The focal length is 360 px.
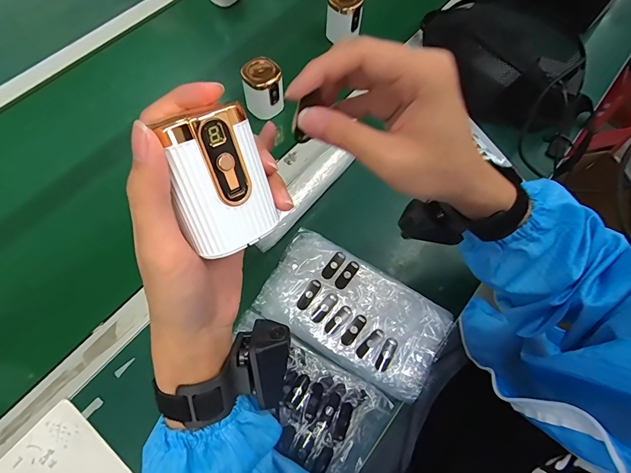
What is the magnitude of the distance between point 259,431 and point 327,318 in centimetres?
18.0

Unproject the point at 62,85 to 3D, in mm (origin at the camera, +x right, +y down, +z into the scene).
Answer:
(-479, -286, 686)

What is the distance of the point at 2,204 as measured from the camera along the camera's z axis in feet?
2.20

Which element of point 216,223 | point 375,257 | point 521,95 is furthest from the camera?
point 521,95

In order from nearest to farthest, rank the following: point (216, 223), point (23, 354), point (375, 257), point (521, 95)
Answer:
1. point (216, 223)
2. point (375, 257)
3. point (521, 95)
4. point (23, 354)

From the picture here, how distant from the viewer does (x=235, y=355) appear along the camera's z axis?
0.855 ft

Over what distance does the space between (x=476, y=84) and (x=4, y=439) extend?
0.80 meters

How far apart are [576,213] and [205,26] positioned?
2.462 ft

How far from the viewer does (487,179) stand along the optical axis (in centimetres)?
25.4

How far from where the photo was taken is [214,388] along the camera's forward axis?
240mm

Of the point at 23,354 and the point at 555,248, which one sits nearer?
the point at 555,248

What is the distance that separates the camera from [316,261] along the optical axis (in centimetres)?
45.8

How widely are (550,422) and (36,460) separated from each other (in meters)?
0.51

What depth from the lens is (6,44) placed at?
76.6 cm

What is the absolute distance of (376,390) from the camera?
0.42m

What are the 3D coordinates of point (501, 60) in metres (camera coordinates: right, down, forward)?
(0.289, -0.274, 0.563)

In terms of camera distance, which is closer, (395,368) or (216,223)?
(216,223)

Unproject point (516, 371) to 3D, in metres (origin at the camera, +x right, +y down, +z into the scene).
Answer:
(0.247, 0.167, 0.445)

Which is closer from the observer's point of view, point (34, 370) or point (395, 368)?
point (395, 368)

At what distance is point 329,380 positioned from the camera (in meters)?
0.42

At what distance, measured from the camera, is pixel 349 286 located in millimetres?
449

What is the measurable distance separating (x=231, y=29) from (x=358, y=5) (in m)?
0.28

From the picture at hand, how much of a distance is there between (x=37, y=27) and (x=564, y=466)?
3.704ft
